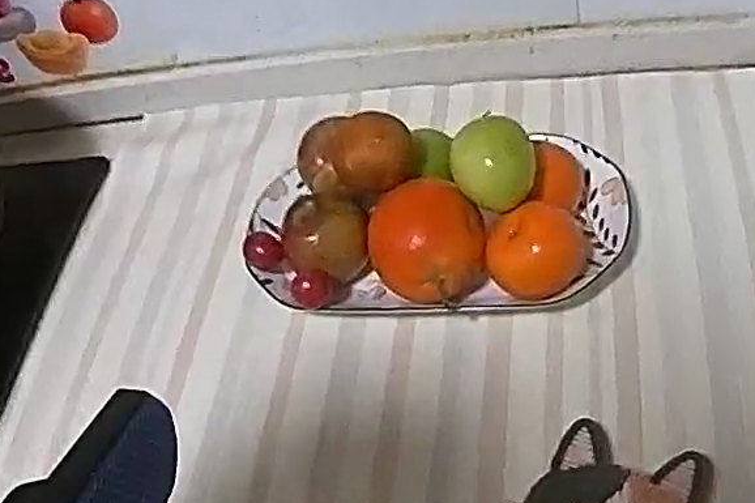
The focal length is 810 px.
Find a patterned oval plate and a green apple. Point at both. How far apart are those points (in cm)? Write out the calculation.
Patterned oval plate: at (609, 212), depth ≈ 55.9 cm
Green apple: at (493, 153), depth ≈ 50.3 cm
Offset across the image ≈ 9.0 cm
Depth offset = 55.9 − 50.3 = 5.6 cm
Distance = √(offset across the image² + depth offset²) = √(9.0² + 5.6²) = 10.6 cm
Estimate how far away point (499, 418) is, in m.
0.480
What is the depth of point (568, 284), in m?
0.505
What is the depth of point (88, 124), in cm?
75.4
